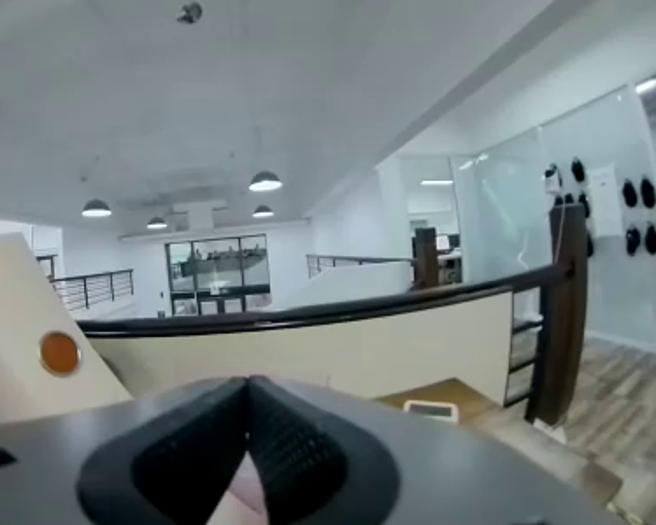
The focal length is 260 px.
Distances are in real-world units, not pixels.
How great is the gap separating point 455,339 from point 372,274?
5.387 feet

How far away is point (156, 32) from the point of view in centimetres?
175.7

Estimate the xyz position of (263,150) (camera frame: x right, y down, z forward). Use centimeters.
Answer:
(-122.2, -229.5, 498.5)

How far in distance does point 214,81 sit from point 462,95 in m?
2.915

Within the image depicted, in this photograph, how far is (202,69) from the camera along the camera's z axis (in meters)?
2.528

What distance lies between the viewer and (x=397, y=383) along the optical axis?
82.6 centimetres

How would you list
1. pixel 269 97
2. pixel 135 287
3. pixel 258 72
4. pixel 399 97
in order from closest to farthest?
pixel 399 97
pixel 258 72
pixel 269 97
pixel 135 287

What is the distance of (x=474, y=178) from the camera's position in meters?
3.979

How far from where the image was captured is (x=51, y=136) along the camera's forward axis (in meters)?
2.430

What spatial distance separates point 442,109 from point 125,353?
2.539 m

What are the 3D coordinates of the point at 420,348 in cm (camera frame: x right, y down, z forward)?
(29.6, 26.8, 84.4)

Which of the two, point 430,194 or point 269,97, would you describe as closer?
point 269,97

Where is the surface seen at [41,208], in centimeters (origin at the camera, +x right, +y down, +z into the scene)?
(-586.6, -108.9, 335.0)

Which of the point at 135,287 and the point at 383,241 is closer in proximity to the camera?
the point at 383,241

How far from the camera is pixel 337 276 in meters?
2.425

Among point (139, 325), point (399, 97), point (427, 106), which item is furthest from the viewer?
point (399, 97)

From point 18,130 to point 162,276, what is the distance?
5.277 meters

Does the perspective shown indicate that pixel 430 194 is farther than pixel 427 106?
Yes

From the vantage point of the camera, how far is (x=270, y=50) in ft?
8.342

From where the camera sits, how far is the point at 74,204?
4.033m

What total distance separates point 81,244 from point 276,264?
5.272 meters

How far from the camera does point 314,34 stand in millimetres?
2451

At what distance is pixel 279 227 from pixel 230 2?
18.577 feet
